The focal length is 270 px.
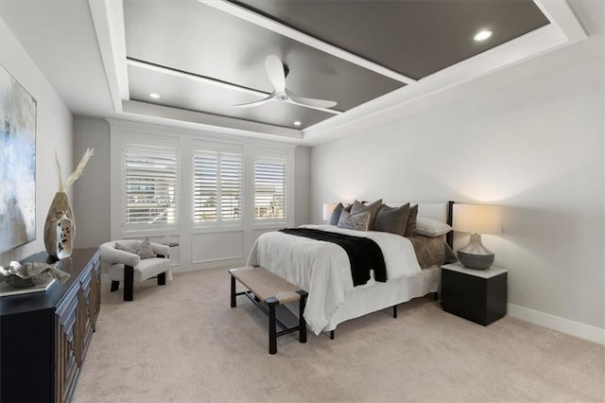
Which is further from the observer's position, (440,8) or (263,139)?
(263,139)

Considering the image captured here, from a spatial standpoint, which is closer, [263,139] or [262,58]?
[262,58]

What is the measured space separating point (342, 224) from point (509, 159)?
2158mm

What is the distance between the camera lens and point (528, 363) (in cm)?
217

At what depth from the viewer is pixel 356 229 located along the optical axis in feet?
12.1

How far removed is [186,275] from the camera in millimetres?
4672

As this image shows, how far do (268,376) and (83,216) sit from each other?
401 cm

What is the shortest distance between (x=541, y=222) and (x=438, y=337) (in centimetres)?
167

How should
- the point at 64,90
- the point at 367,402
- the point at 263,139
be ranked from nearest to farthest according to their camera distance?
the point at 367,402
the point at 64,90
the point at 263,139

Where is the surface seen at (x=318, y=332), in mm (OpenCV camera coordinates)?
(138, 1155, 2381)

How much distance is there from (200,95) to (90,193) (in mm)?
2398

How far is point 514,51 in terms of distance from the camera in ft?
8.42

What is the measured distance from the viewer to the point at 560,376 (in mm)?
2012

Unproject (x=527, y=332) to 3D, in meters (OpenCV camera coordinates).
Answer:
(2.25, 1.31, 2.69)

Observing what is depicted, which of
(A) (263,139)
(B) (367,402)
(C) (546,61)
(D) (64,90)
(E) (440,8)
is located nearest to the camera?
(B) (367,402)

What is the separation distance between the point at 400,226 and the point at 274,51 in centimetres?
247

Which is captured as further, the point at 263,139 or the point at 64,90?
the point at 263,139

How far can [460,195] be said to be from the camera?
3.60m

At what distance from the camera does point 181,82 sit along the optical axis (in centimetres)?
341

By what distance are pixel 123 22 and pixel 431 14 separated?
248 centimetres

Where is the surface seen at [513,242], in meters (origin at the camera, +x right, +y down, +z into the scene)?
(2.42, 0.47, 3.09)

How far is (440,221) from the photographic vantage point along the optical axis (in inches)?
144

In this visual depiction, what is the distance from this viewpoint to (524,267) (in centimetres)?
301
